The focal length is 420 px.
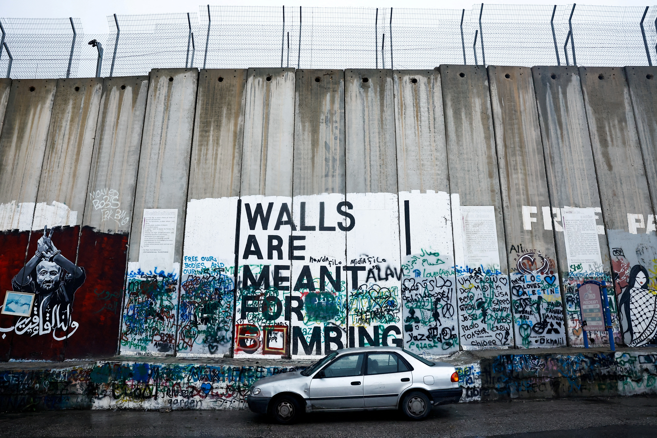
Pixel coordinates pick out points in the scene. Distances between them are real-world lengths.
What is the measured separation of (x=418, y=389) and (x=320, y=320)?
171 inches

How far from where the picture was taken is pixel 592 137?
1245 centimetres

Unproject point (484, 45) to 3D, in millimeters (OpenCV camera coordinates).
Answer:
(5025, -5575, 13445)

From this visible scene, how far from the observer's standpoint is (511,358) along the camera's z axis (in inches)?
355

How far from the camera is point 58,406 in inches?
342

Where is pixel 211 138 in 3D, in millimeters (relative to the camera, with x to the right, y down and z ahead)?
(-3459, -2374, 12312)

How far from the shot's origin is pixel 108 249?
11.6m

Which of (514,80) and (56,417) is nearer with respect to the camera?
(56,417)

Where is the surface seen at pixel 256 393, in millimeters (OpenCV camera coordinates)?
(-1239, 2980, 7145)

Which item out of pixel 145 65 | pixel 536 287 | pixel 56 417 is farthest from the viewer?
pixel 145 65

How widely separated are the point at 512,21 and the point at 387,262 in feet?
29.5

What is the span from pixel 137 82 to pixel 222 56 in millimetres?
2748

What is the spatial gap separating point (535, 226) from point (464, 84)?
478 cm

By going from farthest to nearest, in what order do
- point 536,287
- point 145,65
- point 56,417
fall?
point 145,65, point 536,287, point 56,417

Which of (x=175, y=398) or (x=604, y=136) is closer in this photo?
(x=175, y=398)

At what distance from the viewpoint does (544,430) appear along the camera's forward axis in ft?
21.3

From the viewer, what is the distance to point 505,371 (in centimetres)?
891

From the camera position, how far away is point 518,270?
11.3m

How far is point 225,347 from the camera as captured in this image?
35.6 feet

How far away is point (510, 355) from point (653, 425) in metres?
2.68

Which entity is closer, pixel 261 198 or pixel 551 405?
pixel 551 405

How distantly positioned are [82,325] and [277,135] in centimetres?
740

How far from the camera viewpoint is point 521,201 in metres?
11.9
